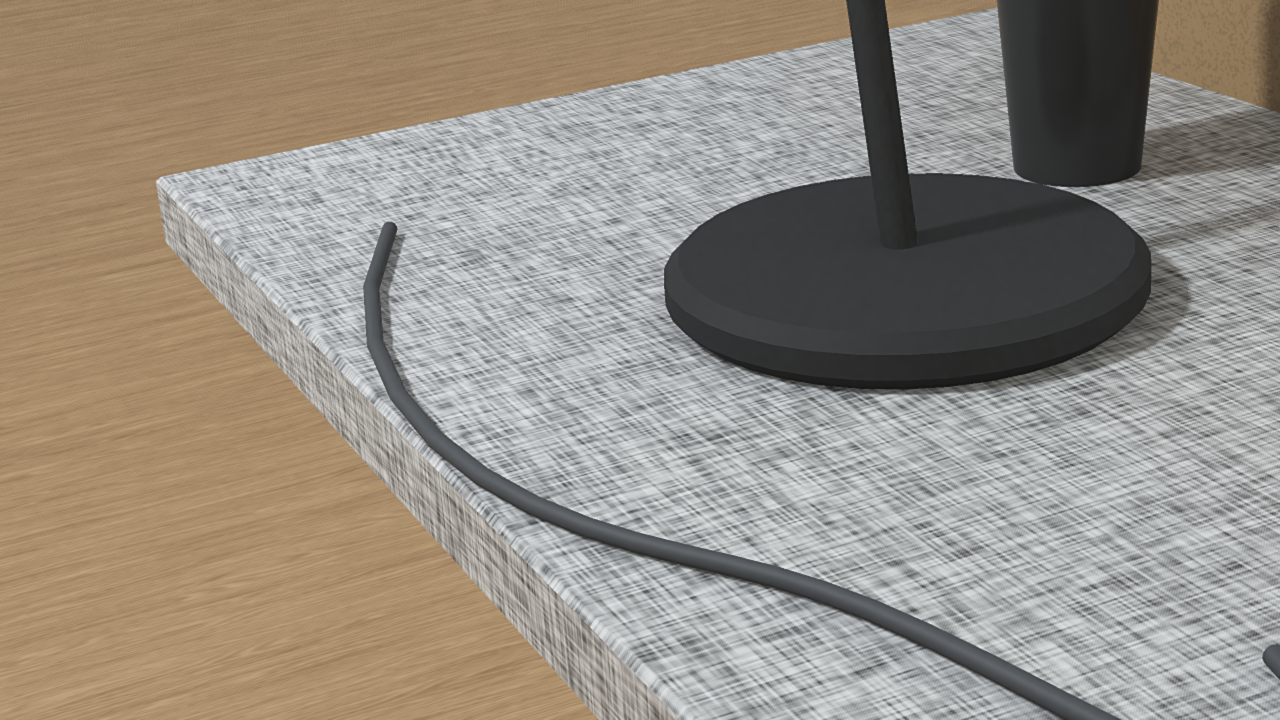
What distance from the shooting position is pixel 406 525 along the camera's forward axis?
7.208 feet

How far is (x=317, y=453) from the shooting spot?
2367mm

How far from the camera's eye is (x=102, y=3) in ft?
14.325

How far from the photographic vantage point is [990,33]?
1.007m

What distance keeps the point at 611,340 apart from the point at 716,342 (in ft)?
0.142

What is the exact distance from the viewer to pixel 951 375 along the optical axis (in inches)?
25.56

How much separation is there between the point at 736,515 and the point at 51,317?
91.95 inches

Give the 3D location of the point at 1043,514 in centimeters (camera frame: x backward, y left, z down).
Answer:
(-57.8, -10.4, 4.0)

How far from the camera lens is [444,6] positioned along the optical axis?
4.140 metres

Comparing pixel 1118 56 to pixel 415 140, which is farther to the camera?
pixel 415 140

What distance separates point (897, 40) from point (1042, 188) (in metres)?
0.267

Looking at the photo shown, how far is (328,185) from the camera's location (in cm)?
87.5

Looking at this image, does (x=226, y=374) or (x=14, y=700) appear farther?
(x=226, y=374)

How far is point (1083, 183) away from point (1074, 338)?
0.534ft

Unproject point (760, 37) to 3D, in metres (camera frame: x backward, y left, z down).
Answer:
(-3.777, -0.202, -0.540)

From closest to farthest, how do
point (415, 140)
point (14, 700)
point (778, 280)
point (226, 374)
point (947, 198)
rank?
point (778, 280) < point (947, 198) < point (415, 140) < point (14, 700) < point (226, 374)

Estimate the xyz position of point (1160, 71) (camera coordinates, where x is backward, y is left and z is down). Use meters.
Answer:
(-0.930, -0.215, -0.119)

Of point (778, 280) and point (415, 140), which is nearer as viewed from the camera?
point (778, 280)

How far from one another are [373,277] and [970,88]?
29.6cm

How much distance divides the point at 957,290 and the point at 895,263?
1.21 inches

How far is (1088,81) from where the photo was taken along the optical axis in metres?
0.789

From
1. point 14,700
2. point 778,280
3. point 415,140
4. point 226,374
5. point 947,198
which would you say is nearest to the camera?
point 778,280

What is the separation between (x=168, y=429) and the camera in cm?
245.3
